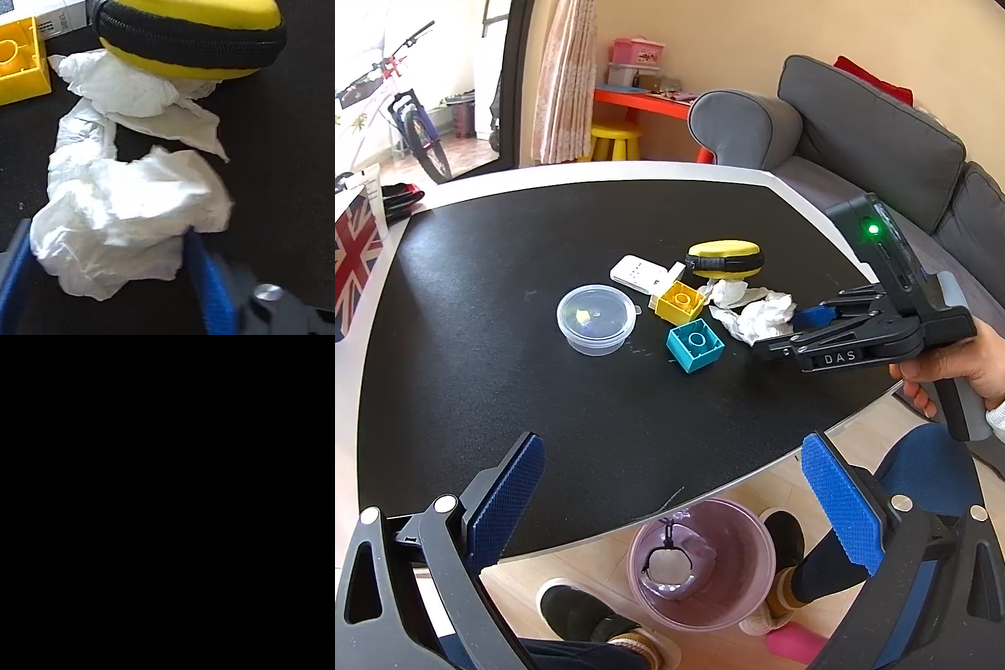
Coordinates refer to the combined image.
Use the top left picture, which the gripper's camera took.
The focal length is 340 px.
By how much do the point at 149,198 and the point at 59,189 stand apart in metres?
0.029

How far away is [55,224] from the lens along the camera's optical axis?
0.322 ft

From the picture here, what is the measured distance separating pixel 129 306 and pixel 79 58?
3.68 inches

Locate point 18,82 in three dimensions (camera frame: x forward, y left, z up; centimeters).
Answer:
(12.5, 5.9, 3.4)

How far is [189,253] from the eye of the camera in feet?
0.351

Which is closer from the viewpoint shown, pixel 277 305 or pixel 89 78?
pixel 277 305

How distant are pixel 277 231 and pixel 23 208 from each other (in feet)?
0.337

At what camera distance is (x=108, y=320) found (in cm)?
11.9

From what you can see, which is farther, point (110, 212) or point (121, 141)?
point (121, 141)

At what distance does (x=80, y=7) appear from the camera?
14.2 cm

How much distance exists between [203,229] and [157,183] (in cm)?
2.2

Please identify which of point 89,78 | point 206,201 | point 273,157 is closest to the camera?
point 206,201

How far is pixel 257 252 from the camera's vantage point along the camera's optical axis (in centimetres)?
13.0

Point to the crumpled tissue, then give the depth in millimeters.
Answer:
[132,216], 92 millimeters

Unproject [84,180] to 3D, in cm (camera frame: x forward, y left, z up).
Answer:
(10.3, 2.5, -0.4)

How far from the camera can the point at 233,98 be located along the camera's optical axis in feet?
0.490

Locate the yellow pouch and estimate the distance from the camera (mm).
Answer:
(187,15), 97 mm

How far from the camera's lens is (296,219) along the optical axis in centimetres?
13.5

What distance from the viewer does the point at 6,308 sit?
7.3 centimetres
